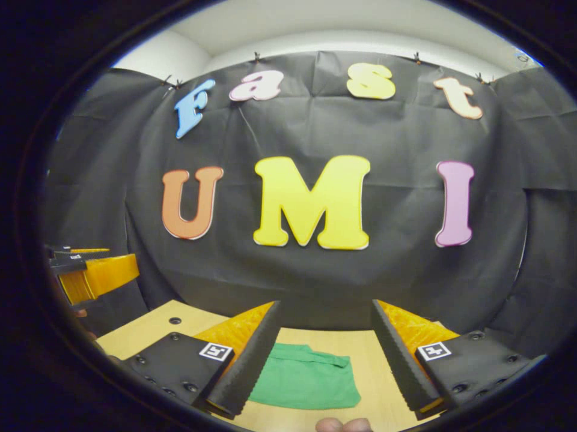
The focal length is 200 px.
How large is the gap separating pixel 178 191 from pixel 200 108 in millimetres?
435

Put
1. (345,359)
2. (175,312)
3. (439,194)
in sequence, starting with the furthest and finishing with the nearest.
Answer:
1. (175,312)
2. (439,194)
3. (345,359)

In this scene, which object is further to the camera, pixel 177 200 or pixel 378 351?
pixel 177 200

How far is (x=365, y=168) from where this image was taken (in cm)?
51.3

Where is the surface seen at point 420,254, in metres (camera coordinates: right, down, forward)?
(0.384, 0.129, 0.462)

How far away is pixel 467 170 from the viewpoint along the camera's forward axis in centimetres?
41.2

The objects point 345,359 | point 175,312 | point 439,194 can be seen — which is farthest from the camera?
point 175,312

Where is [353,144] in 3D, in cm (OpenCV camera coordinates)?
(19.0, -25.0, 53.0)

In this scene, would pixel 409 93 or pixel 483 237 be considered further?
pixel 409 93

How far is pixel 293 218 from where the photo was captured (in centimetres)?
56.2

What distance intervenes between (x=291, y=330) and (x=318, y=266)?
0.961 feet

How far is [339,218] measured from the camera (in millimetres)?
528

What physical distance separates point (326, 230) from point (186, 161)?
0.61 m

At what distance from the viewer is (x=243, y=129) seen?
2.024 feet

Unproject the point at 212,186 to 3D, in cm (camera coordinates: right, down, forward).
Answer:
(-26.6, -11.5, 62.4)

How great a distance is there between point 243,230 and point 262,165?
9.43 inches

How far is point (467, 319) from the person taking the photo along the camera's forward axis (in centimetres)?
39.4

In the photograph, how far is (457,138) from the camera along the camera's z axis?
0.43 m

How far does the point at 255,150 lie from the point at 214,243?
37.1cm

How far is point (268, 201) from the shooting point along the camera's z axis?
581 mm

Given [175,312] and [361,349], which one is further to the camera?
[175,312]

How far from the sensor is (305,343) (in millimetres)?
479

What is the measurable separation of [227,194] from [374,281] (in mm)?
556
